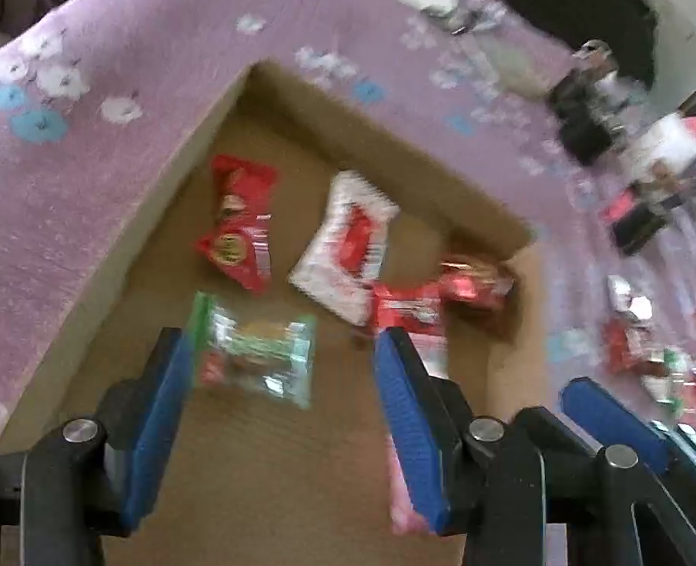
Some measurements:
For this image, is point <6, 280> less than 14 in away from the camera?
Yes.

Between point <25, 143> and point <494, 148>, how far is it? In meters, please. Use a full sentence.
Point <494, 148> and point <25, 143> sit about 0.345 m from each other.

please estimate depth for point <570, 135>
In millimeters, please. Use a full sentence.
The camera is separated from point <570, 135> by 459 mm.

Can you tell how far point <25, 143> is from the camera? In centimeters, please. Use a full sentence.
The camera sees point <25, 143> at a depth of 17.0 cm.

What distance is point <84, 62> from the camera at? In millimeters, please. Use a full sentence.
The range from the camera to point <84, 62> is 201 mm.

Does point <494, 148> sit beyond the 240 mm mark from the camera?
Yes.

